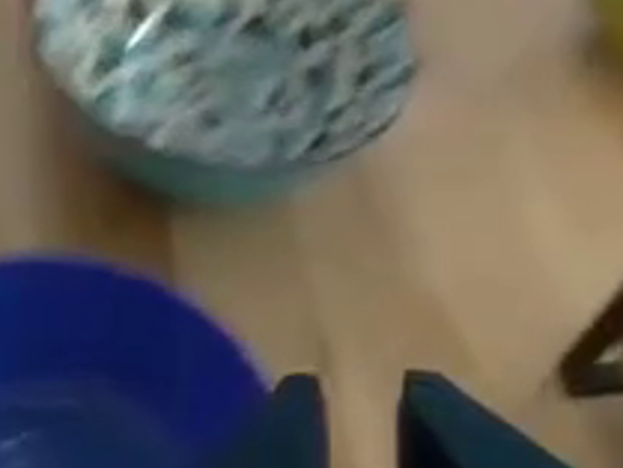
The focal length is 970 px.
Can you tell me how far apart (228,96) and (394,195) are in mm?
71

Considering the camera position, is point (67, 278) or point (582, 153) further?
point (582, 153)

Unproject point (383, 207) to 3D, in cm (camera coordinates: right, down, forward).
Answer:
(2.5, -1.0, 34.8)

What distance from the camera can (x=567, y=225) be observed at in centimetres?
36.2

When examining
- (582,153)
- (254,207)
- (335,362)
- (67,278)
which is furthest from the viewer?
(582,153)

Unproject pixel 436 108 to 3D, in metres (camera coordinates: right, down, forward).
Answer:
(0.049, -0.049, 0.385)

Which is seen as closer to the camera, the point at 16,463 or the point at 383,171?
the point at 16,463

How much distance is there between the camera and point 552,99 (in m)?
0.40

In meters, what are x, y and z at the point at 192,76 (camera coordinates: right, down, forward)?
(-0.044, -0.058, 0.354)

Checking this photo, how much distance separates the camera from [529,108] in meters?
0.40

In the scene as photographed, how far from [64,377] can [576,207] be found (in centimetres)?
20.3

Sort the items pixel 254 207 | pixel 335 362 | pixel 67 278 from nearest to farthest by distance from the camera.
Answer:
pixel 67 278 < pixel 335 362 < pixel 254 207

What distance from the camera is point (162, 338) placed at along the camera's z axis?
0.26m

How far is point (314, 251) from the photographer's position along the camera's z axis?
0.33 meters

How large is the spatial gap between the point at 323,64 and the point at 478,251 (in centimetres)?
8.7

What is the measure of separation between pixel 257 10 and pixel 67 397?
16.4cm

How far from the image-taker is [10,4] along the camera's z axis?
37.0 cm

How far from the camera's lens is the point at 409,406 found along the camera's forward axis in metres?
0.10

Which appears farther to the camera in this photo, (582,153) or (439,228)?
(582,153)

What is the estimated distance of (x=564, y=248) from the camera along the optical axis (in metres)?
0.35

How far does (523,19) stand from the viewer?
0.43 m

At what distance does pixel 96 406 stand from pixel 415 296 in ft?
0.38

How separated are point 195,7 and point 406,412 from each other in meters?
0.28
